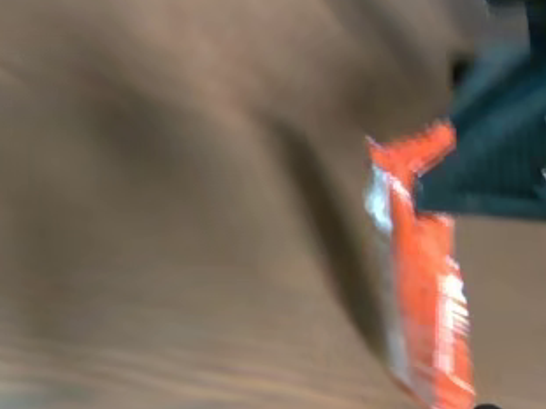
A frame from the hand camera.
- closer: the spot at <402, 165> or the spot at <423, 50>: The spot at <402, 165>
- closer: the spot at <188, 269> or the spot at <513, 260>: The spot at <188, 269>
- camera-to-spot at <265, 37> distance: 17 in
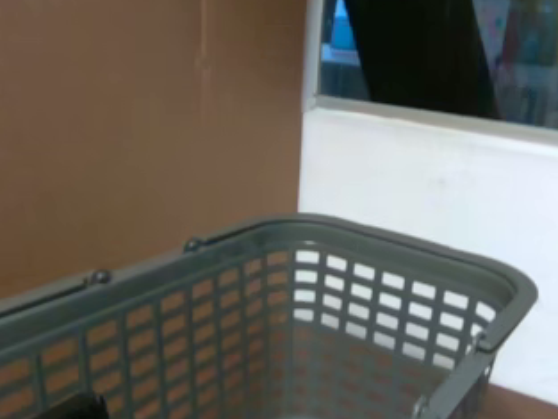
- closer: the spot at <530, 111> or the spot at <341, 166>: The spot at <530, 111>
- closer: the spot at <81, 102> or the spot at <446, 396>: The spot at <446, 396>
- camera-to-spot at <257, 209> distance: 34 in
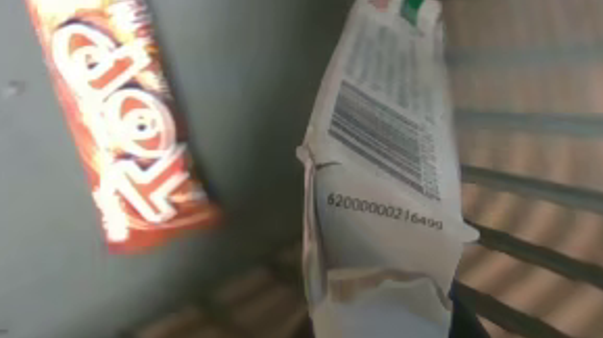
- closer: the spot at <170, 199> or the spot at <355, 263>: The spot at <355, 263>
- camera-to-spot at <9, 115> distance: 12 in
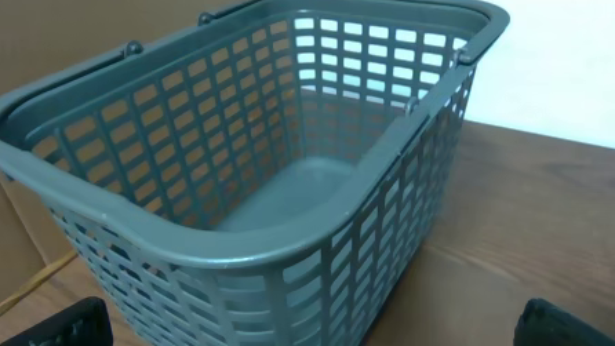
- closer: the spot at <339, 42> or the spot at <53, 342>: The spot at <53, 342>
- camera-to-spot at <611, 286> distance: 20 in
